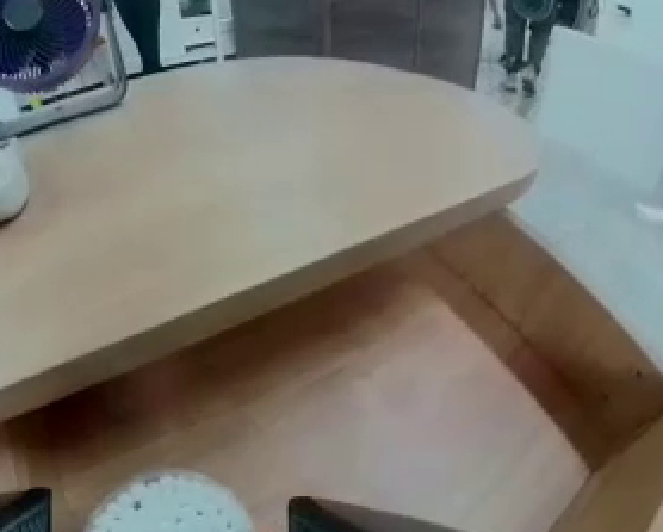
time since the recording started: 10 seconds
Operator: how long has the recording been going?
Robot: it has been going for 10 seconds.
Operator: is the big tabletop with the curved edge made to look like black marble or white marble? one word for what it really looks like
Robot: wood
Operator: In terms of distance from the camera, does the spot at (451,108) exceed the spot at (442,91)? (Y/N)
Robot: N
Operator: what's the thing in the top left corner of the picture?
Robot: a fan
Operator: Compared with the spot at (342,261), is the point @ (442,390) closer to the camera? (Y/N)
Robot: N
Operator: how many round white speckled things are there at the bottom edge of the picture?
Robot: there is one round white speckled thing at the bottom edge.
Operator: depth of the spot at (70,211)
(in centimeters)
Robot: approx. 13.1 cm
